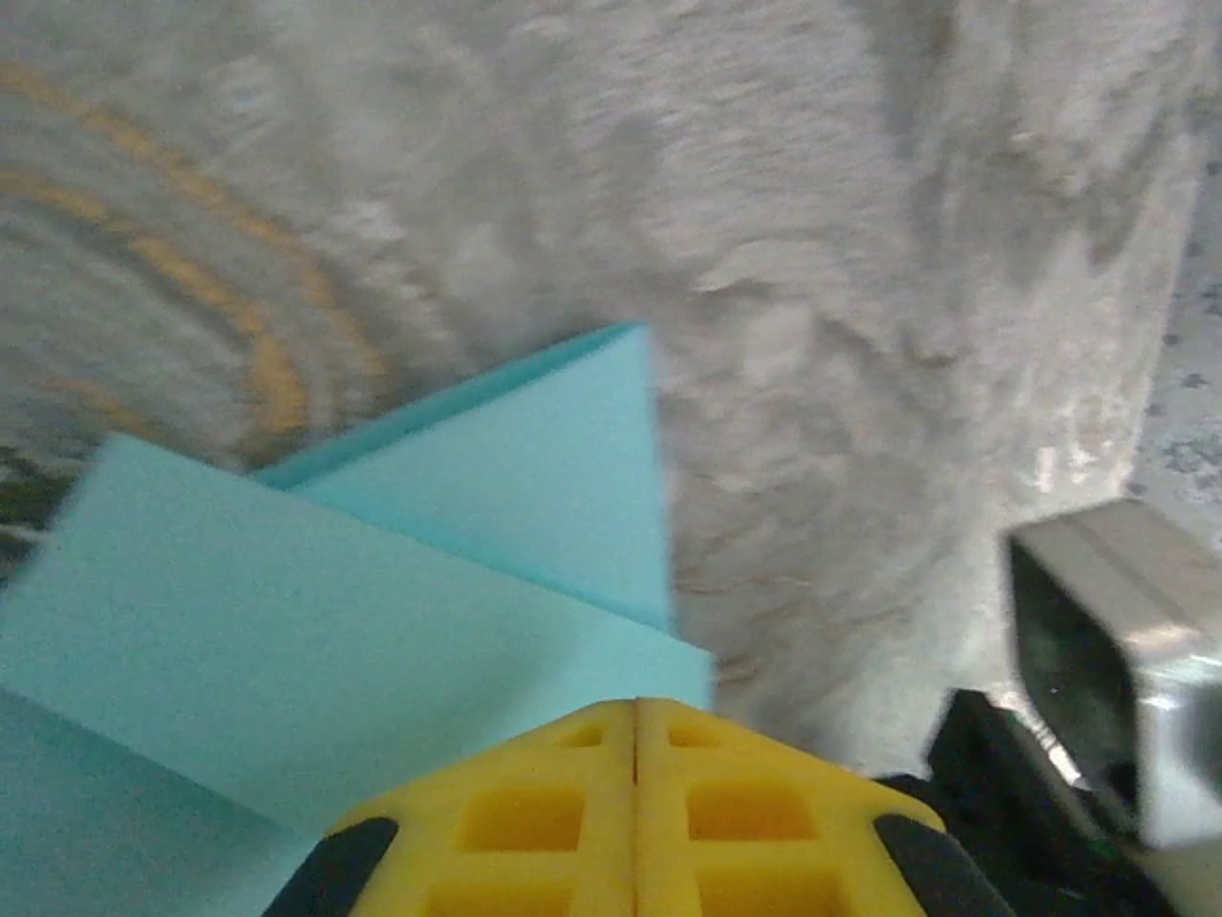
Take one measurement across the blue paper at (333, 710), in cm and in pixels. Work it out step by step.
Physical size ≈ 3.1 cm
Endpoints: (291, 825), (398, 535)
Size in pixels = sqrt((398 - 291)^2 + (825 - 535)^2) = 309 px
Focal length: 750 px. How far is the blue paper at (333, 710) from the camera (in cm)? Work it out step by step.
Depth = focal length * physical size / size in pixels = 750 * 3.1 / 309 = 7.5 cm
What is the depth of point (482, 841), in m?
0.07
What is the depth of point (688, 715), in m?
0.08
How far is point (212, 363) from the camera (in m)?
0.07
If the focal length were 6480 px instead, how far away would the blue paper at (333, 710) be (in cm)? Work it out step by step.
Depth = focal length * physical size / size in pixels = 6480 * 3.1 / 309 = 65.0 cm
